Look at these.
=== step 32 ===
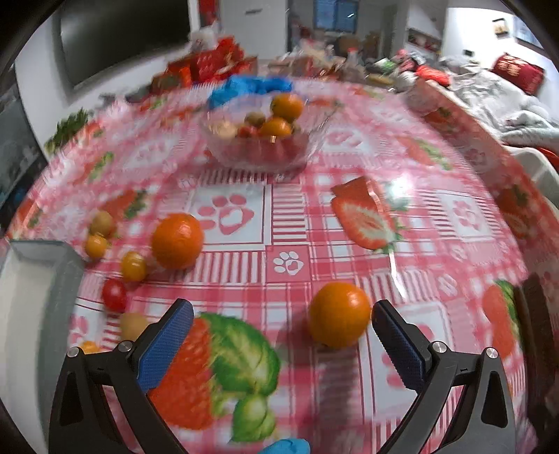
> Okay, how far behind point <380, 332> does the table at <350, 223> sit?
about 70 mm
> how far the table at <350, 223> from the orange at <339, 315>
about 85 mm
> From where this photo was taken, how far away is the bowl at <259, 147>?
about 159 mm
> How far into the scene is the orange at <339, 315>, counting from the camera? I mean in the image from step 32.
about 103 mm
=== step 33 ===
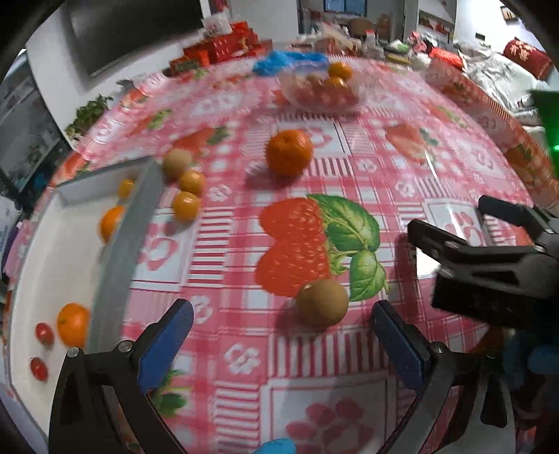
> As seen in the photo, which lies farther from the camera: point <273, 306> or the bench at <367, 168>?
the bench at <367, 168>
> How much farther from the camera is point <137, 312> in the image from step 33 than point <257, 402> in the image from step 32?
28 mm
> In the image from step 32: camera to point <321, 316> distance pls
about 107 mm
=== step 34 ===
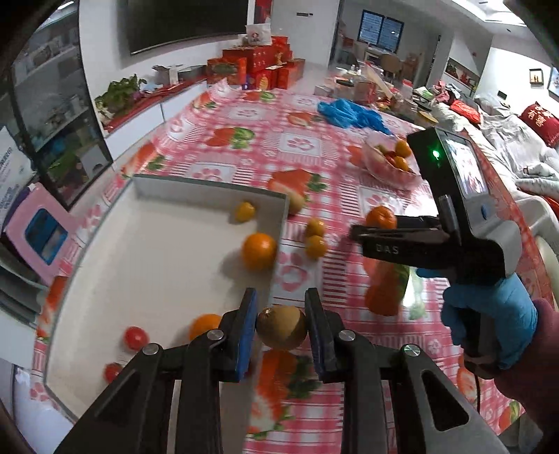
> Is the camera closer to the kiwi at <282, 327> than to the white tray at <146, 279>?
yep
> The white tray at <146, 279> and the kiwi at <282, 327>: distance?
about 169 mm
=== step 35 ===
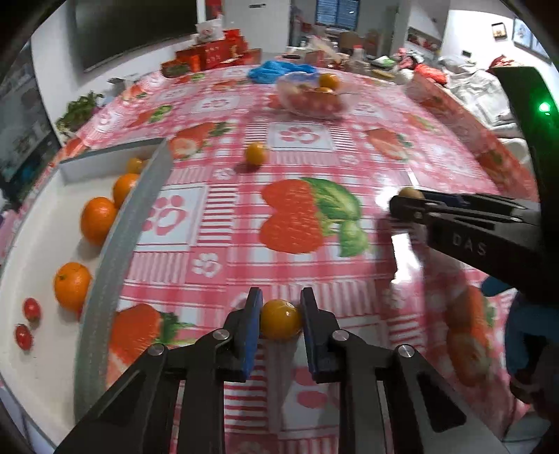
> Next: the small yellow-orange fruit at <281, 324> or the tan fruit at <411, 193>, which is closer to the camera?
the small yellow-orange fruit
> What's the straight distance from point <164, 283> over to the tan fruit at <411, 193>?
about 205 mm
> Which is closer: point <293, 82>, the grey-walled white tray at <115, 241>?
the grey-walled white tray at <115, 241>
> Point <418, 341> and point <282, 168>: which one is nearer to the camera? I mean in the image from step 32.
point <418, 341>
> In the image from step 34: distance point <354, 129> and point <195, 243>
about 422 mm
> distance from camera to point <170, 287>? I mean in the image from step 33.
about 132 mm
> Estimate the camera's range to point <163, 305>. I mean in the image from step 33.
about 125 mm
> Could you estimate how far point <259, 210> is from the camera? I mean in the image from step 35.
about 170 mm
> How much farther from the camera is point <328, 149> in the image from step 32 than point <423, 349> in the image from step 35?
119 mm
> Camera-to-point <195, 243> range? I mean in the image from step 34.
about 224 mm
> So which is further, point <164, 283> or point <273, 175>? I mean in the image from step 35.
point <273, 175>
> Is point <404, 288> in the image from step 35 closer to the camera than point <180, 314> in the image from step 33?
nope
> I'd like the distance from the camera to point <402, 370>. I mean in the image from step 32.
about 68 mm
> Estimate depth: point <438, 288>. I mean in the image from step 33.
about 77 mm
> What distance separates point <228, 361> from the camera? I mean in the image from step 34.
about 67 mm
